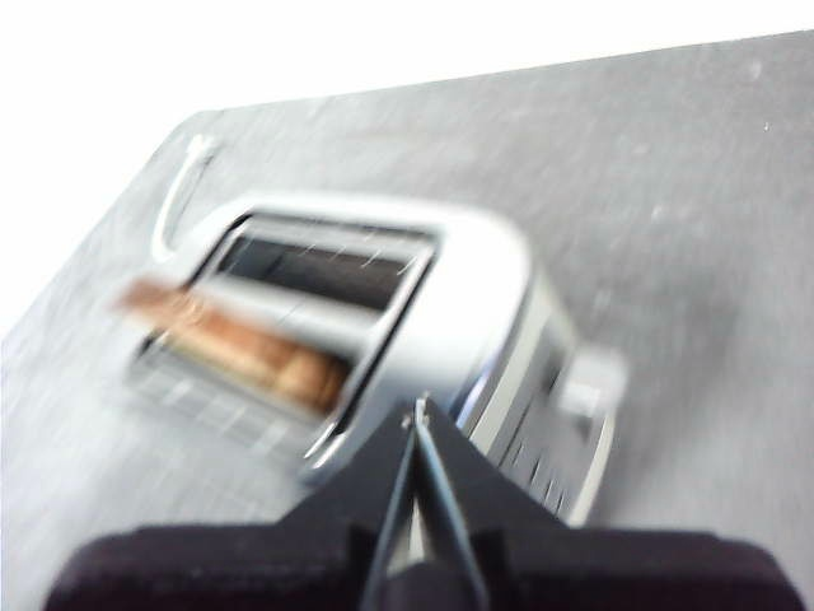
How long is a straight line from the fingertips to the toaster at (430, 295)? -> 0.118 metres
